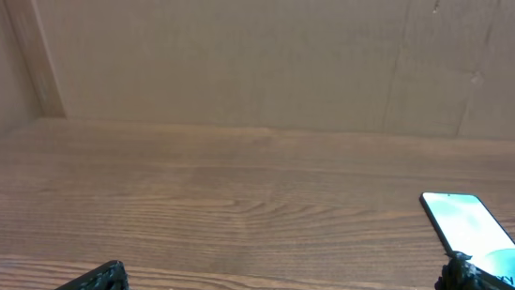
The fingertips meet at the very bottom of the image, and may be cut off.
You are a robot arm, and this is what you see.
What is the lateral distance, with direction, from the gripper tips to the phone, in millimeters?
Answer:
About 226 mm to the right, I think.
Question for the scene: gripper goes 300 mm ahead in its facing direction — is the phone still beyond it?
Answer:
No
